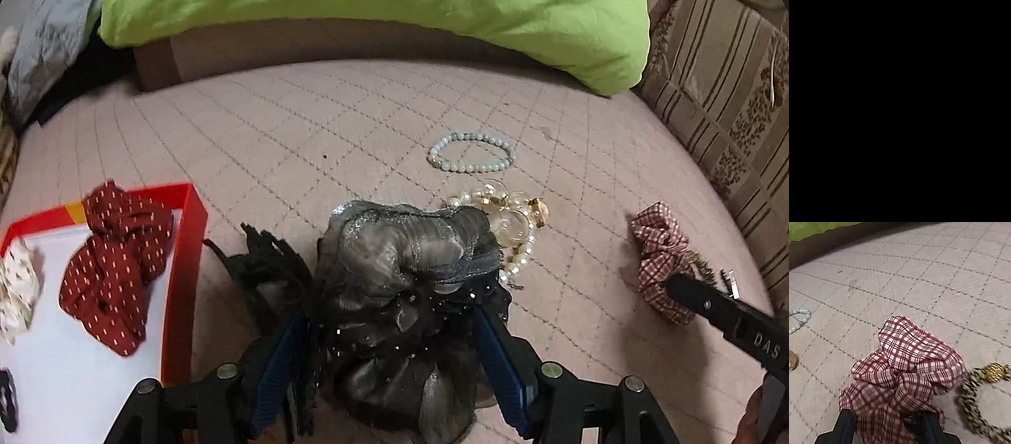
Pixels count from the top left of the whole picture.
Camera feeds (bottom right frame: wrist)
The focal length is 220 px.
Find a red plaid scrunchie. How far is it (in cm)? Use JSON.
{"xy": [905, 377], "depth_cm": 12.7}
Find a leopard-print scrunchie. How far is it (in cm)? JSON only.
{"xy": [1006, 405], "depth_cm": 12.4}
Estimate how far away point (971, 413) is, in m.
0.126
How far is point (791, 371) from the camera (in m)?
0.207
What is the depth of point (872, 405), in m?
0.125
